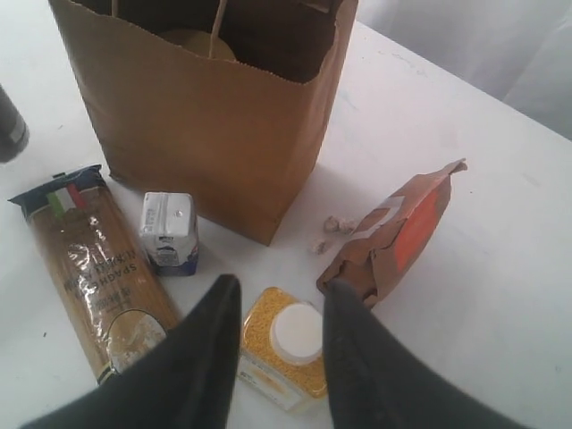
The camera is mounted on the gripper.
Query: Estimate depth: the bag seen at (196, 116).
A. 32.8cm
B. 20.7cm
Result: A
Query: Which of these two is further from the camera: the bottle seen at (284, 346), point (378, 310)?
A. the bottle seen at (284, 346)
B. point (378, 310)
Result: B
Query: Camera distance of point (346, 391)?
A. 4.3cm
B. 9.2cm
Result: B
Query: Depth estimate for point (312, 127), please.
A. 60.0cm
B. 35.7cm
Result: B
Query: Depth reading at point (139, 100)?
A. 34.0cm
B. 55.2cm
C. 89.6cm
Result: A
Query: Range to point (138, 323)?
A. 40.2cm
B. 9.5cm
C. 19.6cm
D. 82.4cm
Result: A
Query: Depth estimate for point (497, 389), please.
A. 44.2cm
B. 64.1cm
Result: A
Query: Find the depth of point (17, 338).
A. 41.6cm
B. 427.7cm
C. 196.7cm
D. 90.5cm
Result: A
